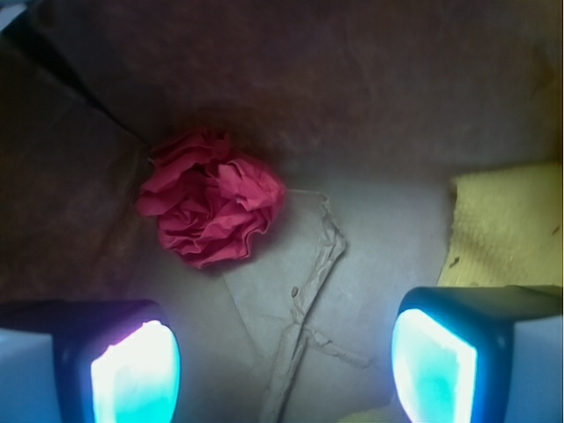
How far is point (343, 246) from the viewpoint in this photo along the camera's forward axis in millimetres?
126

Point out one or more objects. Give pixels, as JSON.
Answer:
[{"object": "red paper", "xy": [212, 209]}, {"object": "yellow cloth", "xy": [507, 225]}, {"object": "brown bag wall", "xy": [80, 203]}]
